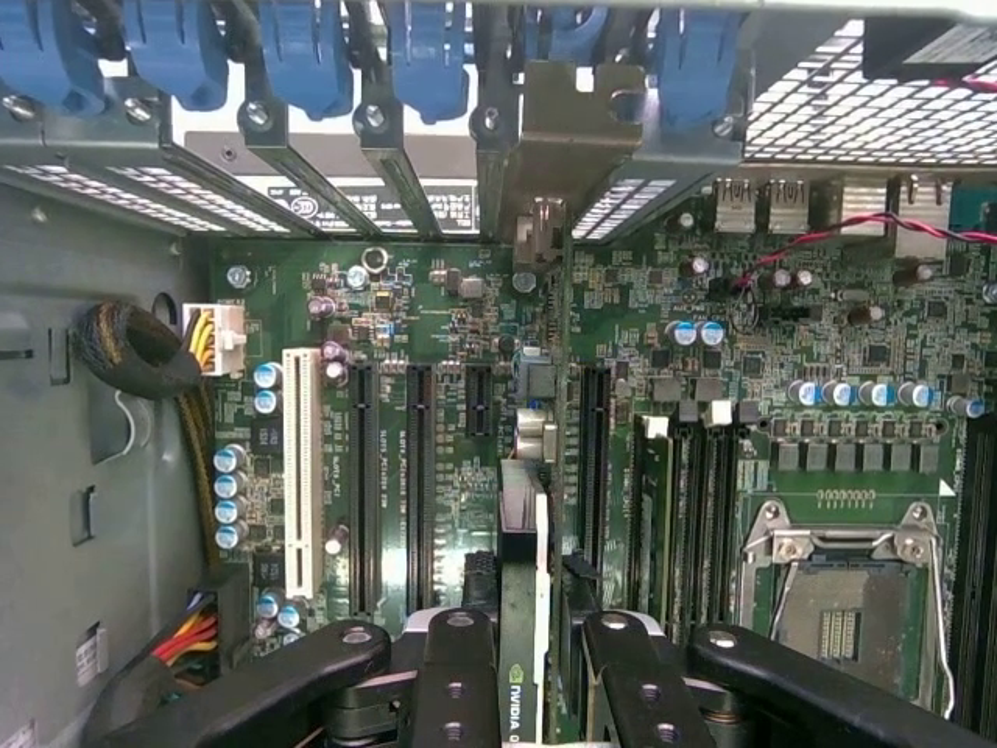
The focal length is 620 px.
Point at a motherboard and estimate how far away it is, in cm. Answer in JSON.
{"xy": [745, 451], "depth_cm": 22.3}
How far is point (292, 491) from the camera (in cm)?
21.1
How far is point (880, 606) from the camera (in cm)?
22.8
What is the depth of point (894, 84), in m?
0.12
